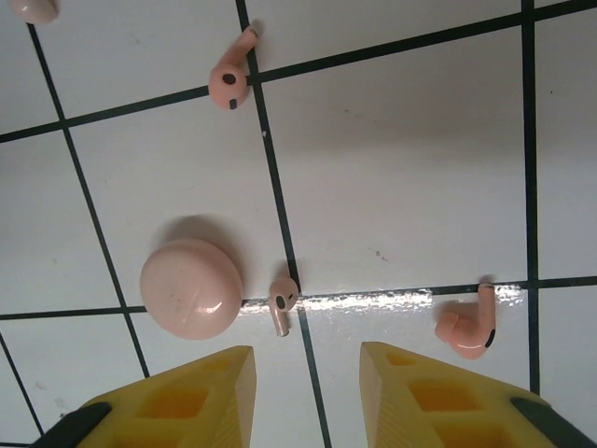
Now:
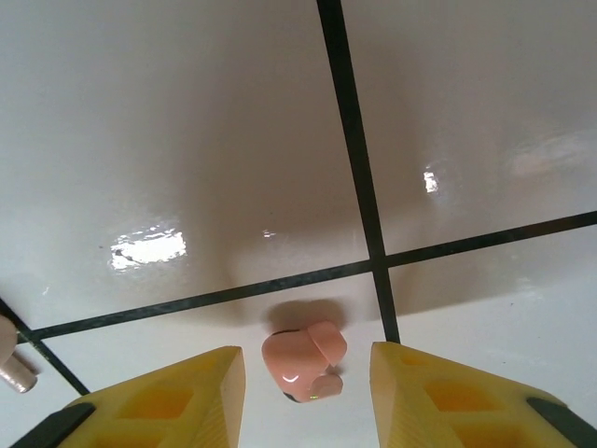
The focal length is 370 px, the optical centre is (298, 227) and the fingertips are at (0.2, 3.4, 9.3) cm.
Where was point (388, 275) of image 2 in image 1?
[537, 294]
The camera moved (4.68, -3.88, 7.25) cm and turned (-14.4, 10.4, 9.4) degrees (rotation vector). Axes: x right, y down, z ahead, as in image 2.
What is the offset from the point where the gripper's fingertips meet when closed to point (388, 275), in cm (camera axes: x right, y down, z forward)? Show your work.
In image 1: (537, 294)
Lens distortion: small
Without the rotation = (537, 294) rotated by (14.4, -10.4, -9.4) degrees = (450, 168)
Disparity in y = 168 - 275 = -107 px
Pixels from centre = 168 - 227 = -59 px
Depth = (focal length * move down - pixels from centre * move ahead) / disparity = (370 * (-3.88) - (-59) * 7.25) / (-107) = (-1435.6 - (-427.75)) / (-107) = -1007.85 / (-107) = 9.4 cm
Right of the camera = (x - centre x) * depth / focal length = (388 - 298) * 9.4 / 370 = 2.3 cm
Down from the camera = (y - centre y) * depth / focal length = (275 - 227) * 9.4 / 370 = 1.2 cm
From the fingertips = (right, down, depth) - fingertips = (2.3, 1.2, 9.4) - (0.2, 3.4, 9.3) = (2.1, -2.2, 0.1) cm
Would closing now pinch that exact spot? no
